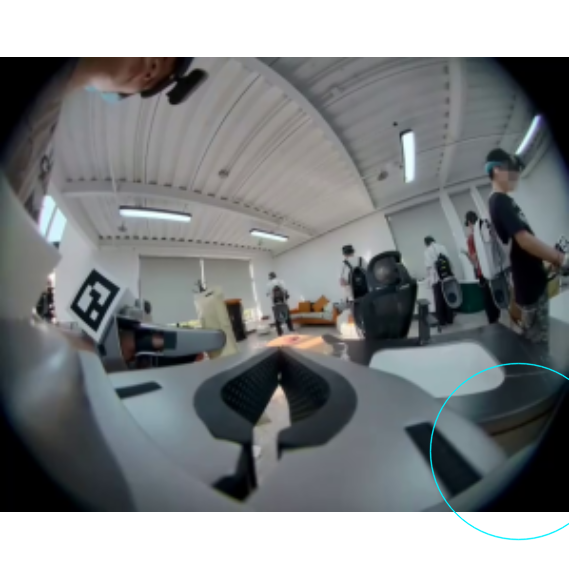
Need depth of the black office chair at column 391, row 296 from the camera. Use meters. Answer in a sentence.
Relative to the camera, the black office chair at column 391, row 296 sits at a depth of 0.60 m.
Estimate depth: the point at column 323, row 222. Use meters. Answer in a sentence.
The camera sees the point at column 323, row 222 at a depth of 3.60 m.
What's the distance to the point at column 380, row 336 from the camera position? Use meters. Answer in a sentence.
In this image, the depth of the point at column 380, row 336 is roughly 0.62 m.
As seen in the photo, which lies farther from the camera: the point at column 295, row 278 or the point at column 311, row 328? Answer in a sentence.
Between the point at column 295, row 278 and the point at column 311, row 328, the more distant from the lens is the point at column 295, row 278.
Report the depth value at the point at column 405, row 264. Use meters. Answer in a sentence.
From the look of it, the point at column 405, row 264 is 2.58 m from the camera.
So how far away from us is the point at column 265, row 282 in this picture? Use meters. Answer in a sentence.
The depth at the point at column 265, row 282 is 4.81 m.
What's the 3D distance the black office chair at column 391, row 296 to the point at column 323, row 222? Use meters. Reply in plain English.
Straight-line distance, the black office chair at column 391, row 296 to the point at column 323, row 222: 3.55 m.
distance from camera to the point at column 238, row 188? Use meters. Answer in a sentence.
In this image, the depth of the point at column 238, row 188 is roughly 1.88 m.
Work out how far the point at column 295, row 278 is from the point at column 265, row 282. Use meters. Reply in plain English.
Straight-line distance, the point at column 295, row 278 to the point at column 265, row 282: 1.10 m.
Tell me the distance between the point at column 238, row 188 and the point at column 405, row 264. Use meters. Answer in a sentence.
The Euclidean distance from the point at column 238, row 188 to the point at column 405, row 264 measures 3.93 m.
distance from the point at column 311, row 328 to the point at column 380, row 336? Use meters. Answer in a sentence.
A string stretched from the point at column 311, row 328 to the point at column 380, row 336 would measure 3.11 m.
